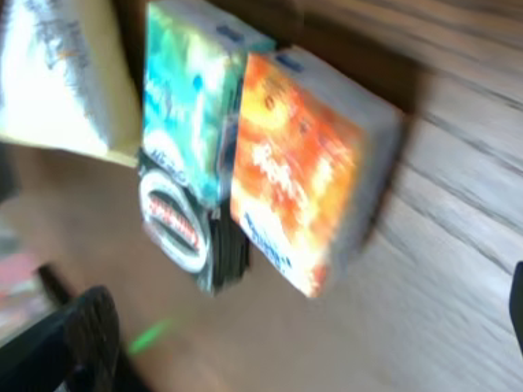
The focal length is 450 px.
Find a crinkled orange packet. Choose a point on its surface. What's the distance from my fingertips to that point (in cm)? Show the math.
Where the fingertips would meet: pixel (299, 310), depth ≈ 9.5 cm
Crinkled orange packet: pixel (321, 129), depth ≈ 13.2 cm
Forward = object depth - fingertip depth = 13.2 - 9.5 = 3.7 cm
Right of the fingertips ≈ 0.6 cm
Down from the fingertips ≈ -4.0 cm
Straight-line distance = √(forward² + right² + down²) = √(3.7² + 0.6² + (-4.0)²) = 5.5 cm
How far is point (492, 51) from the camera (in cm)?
11.6
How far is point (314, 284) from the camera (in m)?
0.159
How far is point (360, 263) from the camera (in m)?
0.179
